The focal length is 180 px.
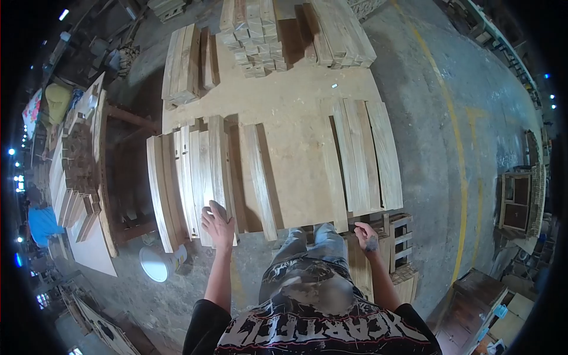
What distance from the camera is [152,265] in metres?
1.018

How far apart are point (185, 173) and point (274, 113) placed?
429mm

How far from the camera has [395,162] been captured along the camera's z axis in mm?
632

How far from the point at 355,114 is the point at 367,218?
3.113ft

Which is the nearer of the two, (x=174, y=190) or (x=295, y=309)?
(x=295, y=309)

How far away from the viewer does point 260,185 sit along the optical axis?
2.176 ft

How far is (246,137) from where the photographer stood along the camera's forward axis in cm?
67.3

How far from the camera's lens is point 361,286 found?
1147mm

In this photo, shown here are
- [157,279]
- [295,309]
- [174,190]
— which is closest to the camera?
[295,309]

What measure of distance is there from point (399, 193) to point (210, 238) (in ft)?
2.487

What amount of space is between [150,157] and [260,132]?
450mm

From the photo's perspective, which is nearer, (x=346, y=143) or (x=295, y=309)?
(x=295, y=309)

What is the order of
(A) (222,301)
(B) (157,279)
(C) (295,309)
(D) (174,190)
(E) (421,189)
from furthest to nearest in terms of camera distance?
(E) (421,189), (B) (157,279), (D) (174,190), (A) (222,301), (C) (295,309)

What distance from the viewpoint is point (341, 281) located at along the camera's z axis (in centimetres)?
34.4

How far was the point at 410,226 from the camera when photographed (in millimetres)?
1229

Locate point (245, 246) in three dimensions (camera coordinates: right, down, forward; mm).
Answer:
(-339, 545, 1397)

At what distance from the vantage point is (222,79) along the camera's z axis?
0.705 metres

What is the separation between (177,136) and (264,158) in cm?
37.7

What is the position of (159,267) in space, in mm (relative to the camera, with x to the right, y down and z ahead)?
(-964, 663, 1017)

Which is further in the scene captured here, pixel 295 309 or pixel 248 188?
pixel 248 188

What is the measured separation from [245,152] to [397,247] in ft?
5.217

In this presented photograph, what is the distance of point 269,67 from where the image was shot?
2.265 ft

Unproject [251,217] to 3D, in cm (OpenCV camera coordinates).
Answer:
(-14.1, 15.0, 71.4)
